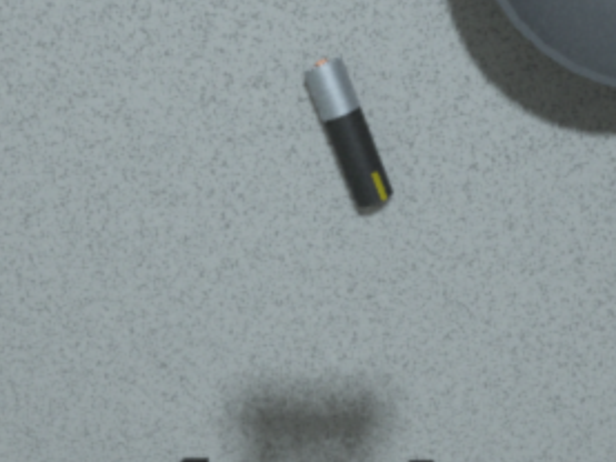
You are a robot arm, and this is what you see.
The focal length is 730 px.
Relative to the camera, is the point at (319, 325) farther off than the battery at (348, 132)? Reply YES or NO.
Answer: YES.
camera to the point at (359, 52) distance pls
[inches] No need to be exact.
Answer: It's roughly 13 in from the lens.
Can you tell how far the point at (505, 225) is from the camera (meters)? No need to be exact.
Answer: 0.35 m or so.
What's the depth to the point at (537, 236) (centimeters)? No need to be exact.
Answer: Depth: 35 cm.
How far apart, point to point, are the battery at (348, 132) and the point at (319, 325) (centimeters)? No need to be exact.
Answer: Around 10 cm.
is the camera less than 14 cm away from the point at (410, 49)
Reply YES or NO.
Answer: NO.
